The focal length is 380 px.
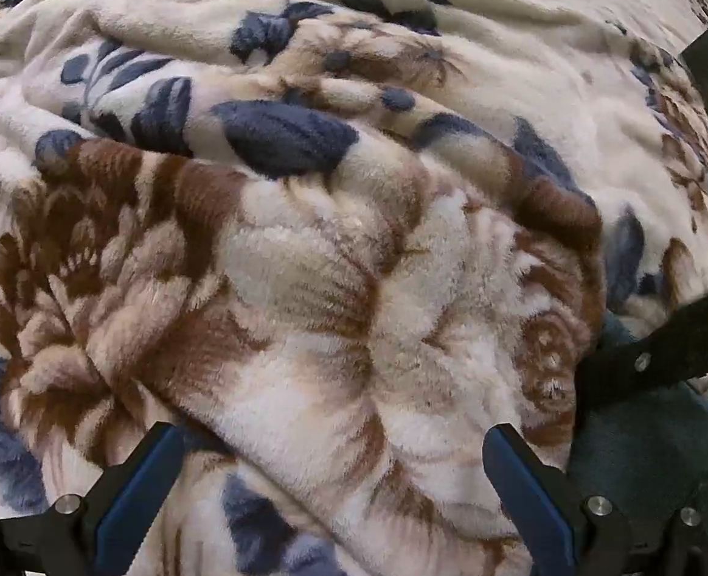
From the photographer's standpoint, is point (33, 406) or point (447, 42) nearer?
point (33, 406)

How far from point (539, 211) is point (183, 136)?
0.504 feet

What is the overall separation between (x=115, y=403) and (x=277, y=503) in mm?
71

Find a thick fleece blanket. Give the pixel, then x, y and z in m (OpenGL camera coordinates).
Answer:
(303, 245), at (-0.018, 0.015, -0.131)

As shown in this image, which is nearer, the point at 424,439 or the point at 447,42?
the point at 424,439

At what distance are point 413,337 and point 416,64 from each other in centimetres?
12.9

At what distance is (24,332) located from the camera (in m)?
0.112

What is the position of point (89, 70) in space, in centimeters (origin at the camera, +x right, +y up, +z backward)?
(-13.9, 12.3, -13.9)

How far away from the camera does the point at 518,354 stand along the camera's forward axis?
13.4 centimetres

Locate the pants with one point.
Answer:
(693, 488)

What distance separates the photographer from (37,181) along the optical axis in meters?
0.124

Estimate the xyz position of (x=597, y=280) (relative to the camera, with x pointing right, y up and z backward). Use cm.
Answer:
(11.4, 0.6, -14.8)

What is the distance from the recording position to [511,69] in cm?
16.9

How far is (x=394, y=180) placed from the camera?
0.455 feet

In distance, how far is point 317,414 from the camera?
12.3 cm

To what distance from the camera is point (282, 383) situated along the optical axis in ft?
0.409

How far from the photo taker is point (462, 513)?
12.1cm

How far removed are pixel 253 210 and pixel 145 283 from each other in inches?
1.91
